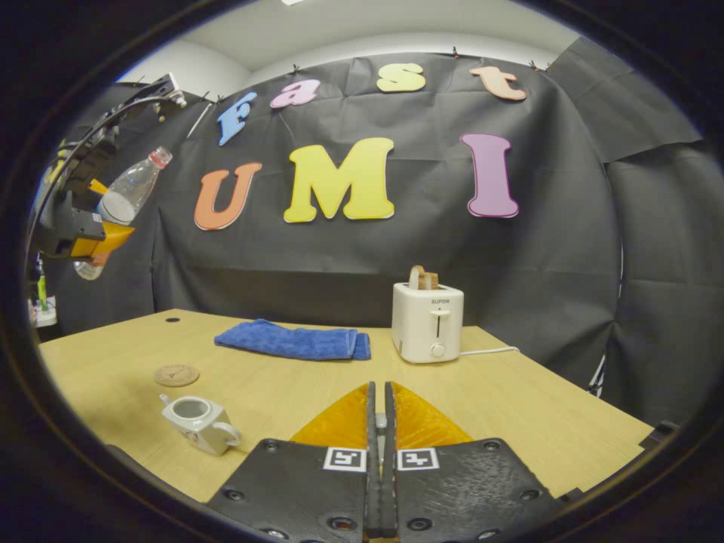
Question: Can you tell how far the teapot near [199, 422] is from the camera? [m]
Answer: Seen from the camera, the teapot near [199, 422] lies at a depth of 0.149 m.

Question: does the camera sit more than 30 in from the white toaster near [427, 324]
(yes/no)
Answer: no

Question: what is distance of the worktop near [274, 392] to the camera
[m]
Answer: The range from the camera to the worktop near [274, 392] is 0.324 m.

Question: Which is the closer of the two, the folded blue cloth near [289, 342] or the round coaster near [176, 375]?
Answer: Of the folded blue cloth near [289, 342] and the round coaster near [176, 375], the shallower in depth is the round coaster.

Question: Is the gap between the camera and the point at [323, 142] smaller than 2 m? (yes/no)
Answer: yes

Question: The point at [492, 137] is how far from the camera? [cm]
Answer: The point at [492, 137] is at a depth of 60.1 cm.

